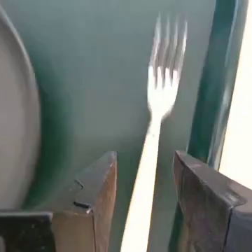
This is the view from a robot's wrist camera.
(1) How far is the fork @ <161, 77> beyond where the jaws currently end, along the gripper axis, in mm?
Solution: That'd be 72 mm.
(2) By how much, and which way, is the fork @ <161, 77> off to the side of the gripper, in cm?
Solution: 1.3 cm to the right.
